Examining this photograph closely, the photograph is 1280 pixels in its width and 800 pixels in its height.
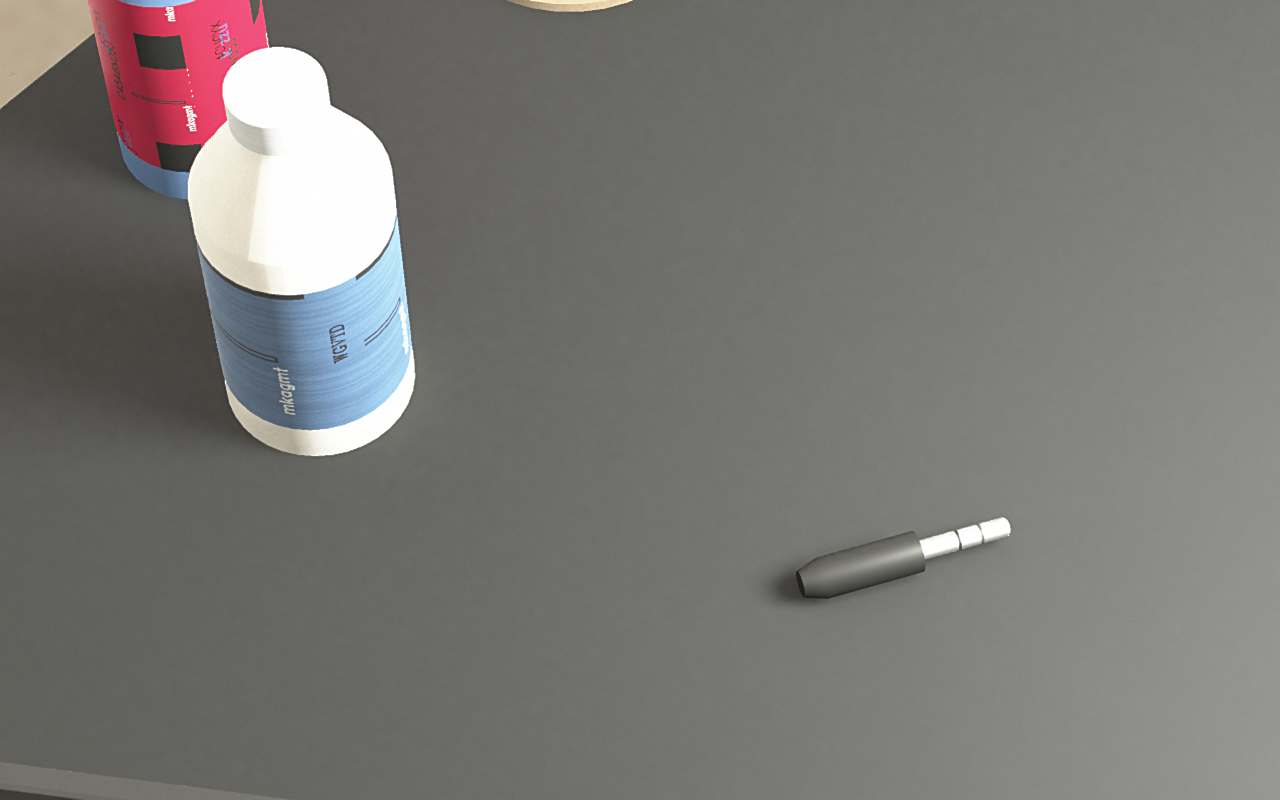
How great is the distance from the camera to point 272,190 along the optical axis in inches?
37.31

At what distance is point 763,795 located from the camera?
973mm

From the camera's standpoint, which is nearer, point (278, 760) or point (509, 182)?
point (278, 760)

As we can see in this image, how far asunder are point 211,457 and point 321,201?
0.415 ft

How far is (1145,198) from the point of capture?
3.603 feet

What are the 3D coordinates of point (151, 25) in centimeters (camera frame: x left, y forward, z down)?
(15.4, 102.7, -11.8)

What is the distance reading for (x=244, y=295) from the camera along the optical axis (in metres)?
0.976

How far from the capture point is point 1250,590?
39.83 inches

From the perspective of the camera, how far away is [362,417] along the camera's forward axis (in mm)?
1032

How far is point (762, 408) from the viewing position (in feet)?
3.450

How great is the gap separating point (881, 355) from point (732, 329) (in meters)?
0.050

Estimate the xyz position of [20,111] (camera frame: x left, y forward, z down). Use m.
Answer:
(0.214, 1.123, -0.100)

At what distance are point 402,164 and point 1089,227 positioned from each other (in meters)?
0.234

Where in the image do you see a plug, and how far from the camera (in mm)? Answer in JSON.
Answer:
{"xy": [888, 559], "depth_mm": 1004}

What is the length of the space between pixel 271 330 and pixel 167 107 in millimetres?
113

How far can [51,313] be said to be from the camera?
3.527 ft

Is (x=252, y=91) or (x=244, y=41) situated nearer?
(x=252, y=91)

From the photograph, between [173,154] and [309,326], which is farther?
[173,154]
